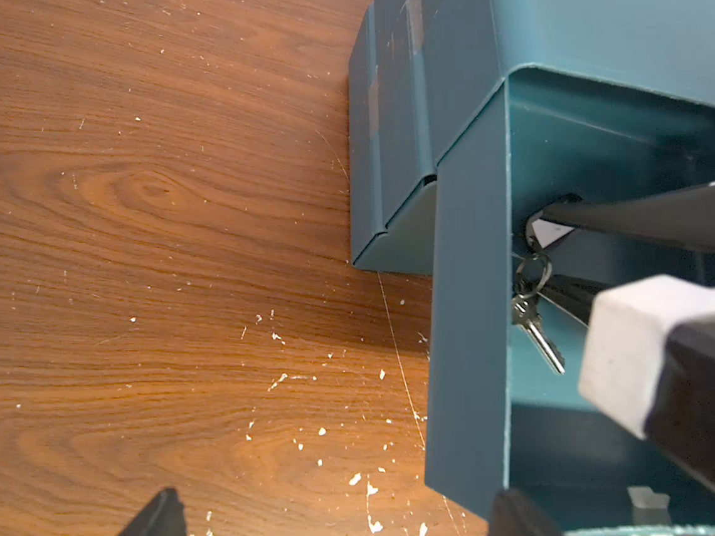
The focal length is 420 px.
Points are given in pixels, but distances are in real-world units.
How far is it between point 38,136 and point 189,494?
0.894 ft

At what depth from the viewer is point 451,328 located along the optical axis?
0.18 metres

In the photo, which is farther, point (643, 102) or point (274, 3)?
point (274, 3)

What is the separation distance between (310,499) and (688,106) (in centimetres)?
30.9

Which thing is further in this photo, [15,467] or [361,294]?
[361,294]

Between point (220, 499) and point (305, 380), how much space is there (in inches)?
3.67

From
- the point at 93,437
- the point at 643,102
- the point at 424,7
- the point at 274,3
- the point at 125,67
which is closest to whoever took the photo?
the point at 643,102

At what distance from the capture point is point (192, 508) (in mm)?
278

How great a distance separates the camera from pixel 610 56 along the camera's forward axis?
181mm

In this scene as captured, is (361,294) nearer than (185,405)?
No

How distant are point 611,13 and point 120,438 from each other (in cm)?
35.3

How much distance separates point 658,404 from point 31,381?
331mm

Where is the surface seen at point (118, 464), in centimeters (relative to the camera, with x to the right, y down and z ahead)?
(-15.7, 12.0, 27.2)

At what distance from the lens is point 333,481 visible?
12.22 inches

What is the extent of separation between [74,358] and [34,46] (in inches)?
9.64

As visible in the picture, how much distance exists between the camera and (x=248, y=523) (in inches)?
11.25

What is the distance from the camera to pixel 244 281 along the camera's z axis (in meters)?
0.33

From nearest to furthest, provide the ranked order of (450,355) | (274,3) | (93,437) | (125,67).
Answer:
(450,355)
(93,437)
(125,67)
(274,3)

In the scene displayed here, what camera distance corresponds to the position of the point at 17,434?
0.847 feet

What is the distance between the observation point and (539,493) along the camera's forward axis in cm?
18.4

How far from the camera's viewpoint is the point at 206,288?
1.049 feet

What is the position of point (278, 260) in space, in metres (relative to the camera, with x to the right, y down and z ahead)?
(-0.066, -0.005, 0.344)

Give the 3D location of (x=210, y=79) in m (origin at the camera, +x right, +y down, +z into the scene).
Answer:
(-0.134, -0.159, 0.372)
